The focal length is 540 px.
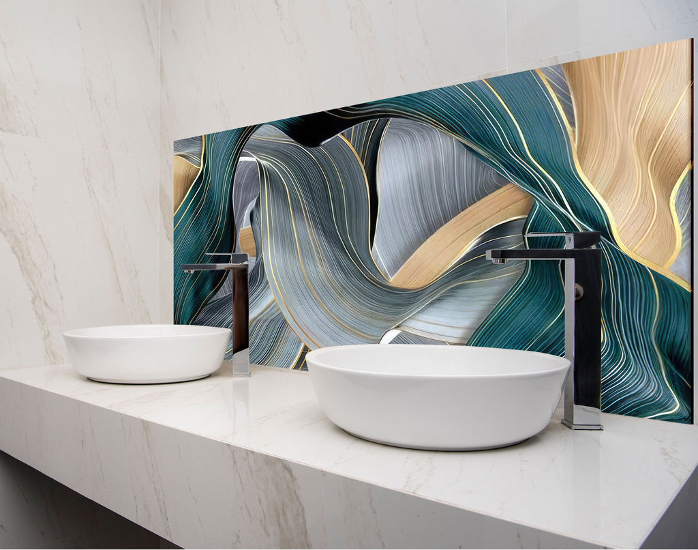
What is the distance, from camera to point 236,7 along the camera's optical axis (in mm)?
1742

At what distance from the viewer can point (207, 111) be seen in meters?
1.84

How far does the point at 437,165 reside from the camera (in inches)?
51.4

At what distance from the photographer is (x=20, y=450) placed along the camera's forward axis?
141 cm

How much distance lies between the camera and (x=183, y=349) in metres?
1.40

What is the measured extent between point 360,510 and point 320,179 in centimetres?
99

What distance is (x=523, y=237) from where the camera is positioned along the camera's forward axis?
1180 mm

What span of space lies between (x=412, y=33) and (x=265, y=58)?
52cm

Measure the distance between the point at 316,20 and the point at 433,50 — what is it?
41 cm

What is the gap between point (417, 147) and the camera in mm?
1335

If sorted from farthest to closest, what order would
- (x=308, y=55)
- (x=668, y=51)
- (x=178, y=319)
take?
(x=178, y=319) → (x=308, y=55) → (x=668, y=51)

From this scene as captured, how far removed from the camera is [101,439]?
3.81 ft

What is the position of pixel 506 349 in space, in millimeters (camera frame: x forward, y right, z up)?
(1120, 329, -155)

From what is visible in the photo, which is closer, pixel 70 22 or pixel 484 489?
pixel 484 489

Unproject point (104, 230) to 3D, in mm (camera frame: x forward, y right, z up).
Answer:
(1869, -849, 155)

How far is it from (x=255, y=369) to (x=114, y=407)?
1.71ft

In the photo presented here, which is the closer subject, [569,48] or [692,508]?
[692,508]

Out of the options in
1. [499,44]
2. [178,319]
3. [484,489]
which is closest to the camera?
[484,489]

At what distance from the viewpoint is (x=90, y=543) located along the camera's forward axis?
1801 mm

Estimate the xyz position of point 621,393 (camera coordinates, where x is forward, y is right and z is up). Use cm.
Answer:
(107, 54, -24)

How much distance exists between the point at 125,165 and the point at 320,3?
912 mm

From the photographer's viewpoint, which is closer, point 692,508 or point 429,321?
point 692,508

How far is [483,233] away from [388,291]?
29 cm
